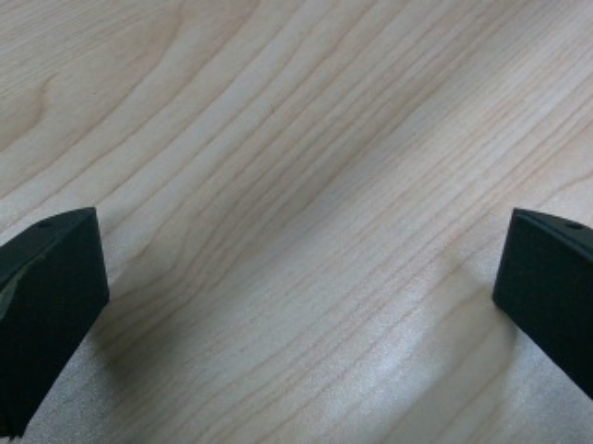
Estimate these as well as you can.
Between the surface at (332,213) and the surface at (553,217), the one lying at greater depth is the surface at (332,213).
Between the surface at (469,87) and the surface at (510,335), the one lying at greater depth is the surface at (469,87).
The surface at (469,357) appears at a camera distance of 98 mm.
